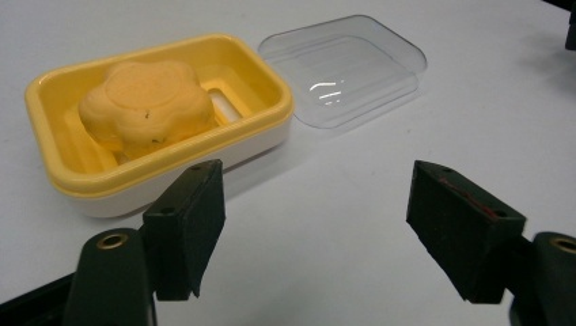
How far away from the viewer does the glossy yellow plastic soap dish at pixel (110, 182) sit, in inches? 5.1 in.
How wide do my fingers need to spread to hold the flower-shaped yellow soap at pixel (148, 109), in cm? 6.0 cm.
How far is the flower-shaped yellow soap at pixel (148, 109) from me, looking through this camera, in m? 0.142 m.
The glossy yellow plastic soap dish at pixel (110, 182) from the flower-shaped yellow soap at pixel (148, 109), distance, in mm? 38 mm.
